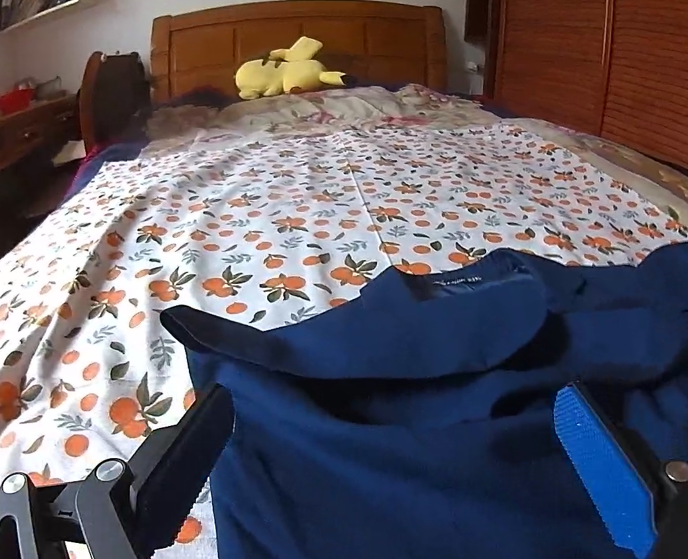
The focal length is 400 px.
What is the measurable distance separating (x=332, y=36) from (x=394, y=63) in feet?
1.126

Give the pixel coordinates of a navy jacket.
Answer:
(397, 453)

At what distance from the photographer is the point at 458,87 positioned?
198.0 centimetres

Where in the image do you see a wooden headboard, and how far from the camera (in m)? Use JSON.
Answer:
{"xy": [252, 34], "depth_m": 1.587}

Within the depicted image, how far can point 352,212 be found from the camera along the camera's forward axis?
1.854ft

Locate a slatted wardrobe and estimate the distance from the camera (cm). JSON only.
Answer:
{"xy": [685, 23], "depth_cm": 56.6}

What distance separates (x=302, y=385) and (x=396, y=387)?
0.178 ft

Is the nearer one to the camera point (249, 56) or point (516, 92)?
point (516, 92)

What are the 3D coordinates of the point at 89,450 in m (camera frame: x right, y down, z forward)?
(-0.182, 0.118, 0.217)

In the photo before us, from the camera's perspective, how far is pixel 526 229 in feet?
1.641

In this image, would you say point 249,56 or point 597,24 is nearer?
point 597,24

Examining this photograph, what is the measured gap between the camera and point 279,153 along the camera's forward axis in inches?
35.45

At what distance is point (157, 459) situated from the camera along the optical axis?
7.5 cm

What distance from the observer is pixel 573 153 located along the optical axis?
29.94 inches

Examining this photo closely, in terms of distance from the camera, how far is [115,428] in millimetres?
245

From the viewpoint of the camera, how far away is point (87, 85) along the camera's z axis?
91.6cm

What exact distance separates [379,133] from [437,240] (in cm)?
66.8

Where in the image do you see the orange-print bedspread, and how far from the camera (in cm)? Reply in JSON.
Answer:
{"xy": [301, 216], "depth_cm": 56.7}

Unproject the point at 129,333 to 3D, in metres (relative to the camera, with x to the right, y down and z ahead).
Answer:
(-0.207, 0.051, 0.337)

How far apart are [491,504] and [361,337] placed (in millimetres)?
128

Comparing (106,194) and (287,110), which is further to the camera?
(287,110)
